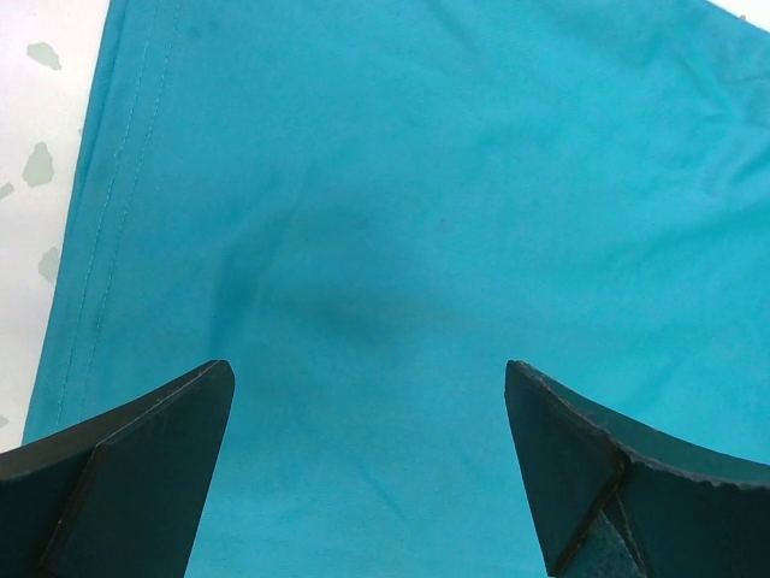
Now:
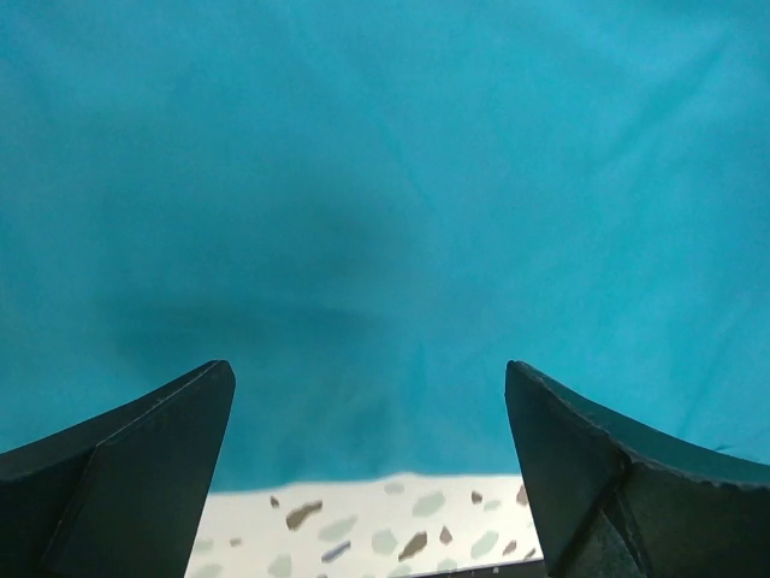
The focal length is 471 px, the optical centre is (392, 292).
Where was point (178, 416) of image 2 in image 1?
on the gripper
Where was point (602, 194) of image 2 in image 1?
hidden
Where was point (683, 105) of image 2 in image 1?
[697, 388]
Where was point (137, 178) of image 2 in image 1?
[254, 463]
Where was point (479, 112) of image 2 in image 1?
hidden
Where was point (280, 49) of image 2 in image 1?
[364, 375]
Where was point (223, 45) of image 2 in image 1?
[324, 375]
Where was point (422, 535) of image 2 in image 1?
out of view
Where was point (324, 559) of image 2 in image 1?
out of view
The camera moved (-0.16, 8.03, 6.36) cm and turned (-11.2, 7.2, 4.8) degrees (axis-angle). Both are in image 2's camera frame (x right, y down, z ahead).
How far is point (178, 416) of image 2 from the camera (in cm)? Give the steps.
In image 1: it moves with the camera, so can't triangulate
Depth ≈ 10.8 cm
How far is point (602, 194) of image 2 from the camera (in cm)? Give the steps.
In image 1: hidden, so can't triangulate
Depth ≈ 23.0 cm
